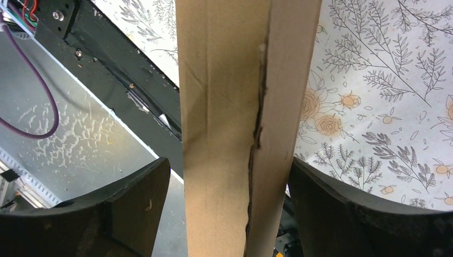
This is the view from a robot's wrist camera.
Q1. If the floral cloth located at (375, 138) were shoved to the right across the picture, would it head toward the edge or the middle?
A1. the edge

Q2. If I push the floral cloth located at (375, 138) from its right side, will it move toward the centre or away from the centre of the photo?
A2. toward the centre

